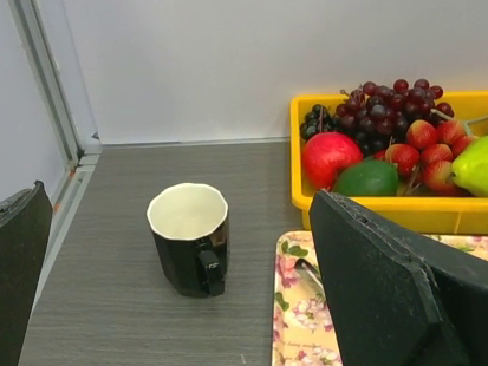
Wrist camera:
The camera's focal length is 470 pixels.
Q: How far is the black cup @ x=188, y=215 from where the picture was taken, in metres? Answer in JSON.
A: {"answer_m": 0.522}
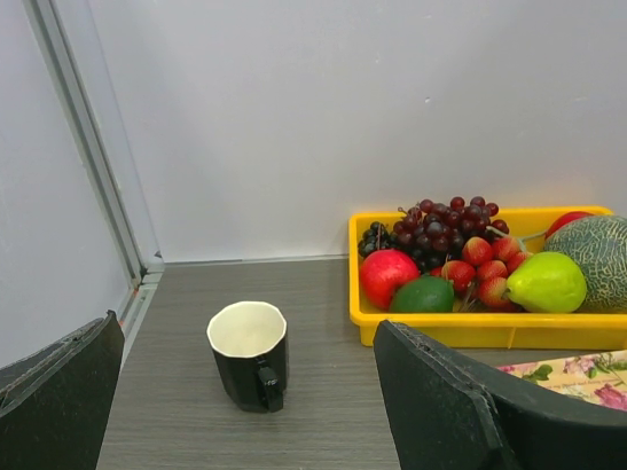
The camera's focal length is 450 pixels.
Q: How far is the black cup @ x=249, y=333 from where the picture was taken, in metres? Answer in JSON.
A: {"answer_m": 0.511}
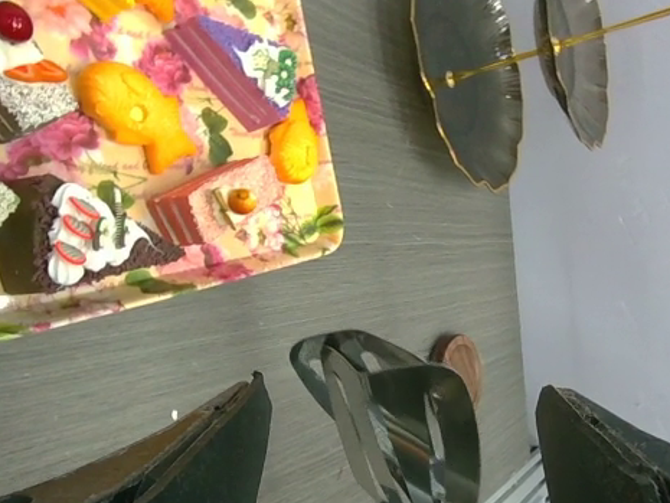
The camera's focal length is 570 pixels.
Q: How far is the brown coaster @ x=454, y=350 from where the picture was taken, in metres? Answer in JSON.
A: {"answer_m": 0.552}
